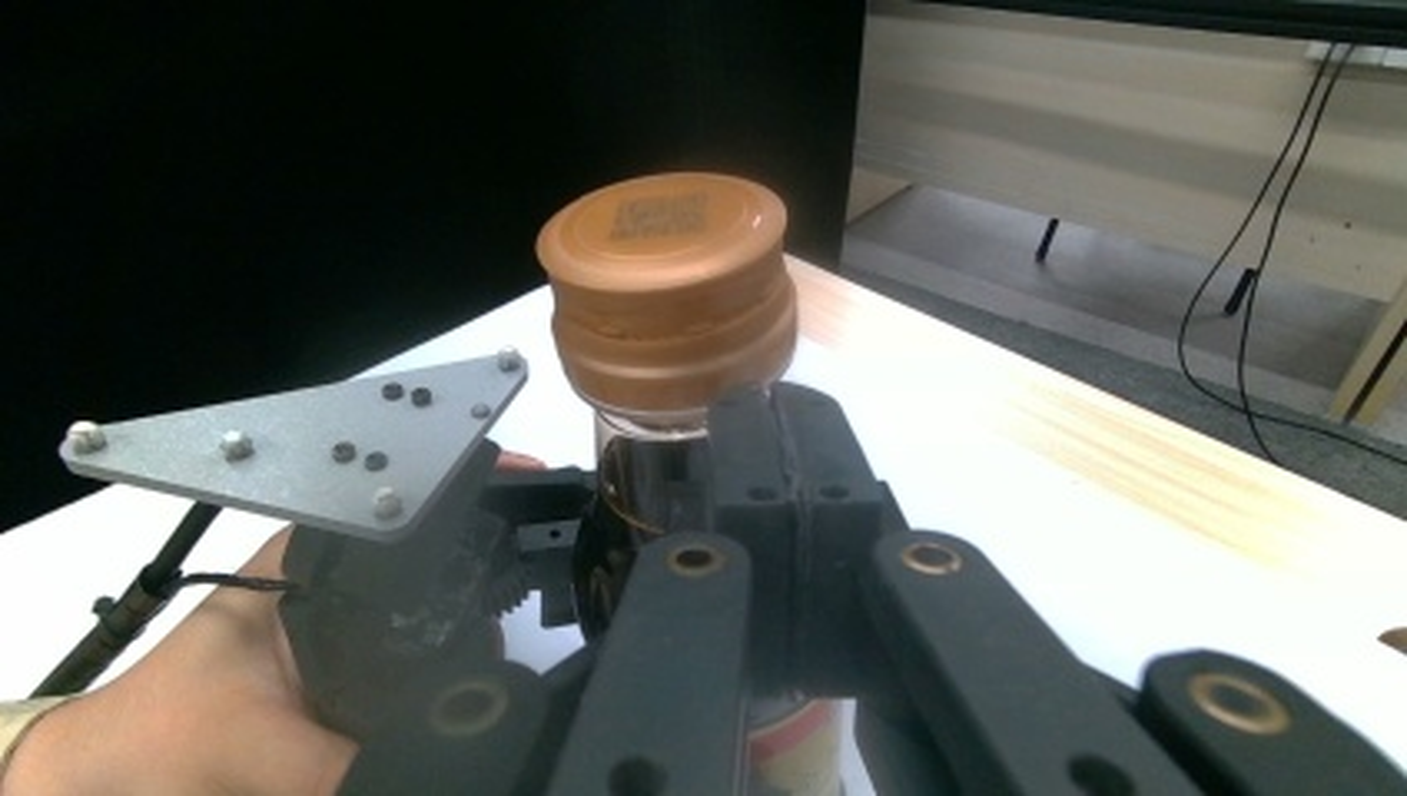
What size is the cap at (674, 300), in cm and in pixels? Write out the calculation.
True size ≈ 4.2 cm
Edge pixels: (553, 321), (792, 281)
Size in pixels = sqrt((792 - 553)^2 + (321 - 281)^2) = 242 px
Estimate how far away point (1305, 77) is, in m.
1.056
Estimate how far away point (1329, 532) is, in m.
0.354
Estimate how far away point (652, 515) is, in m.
0.125
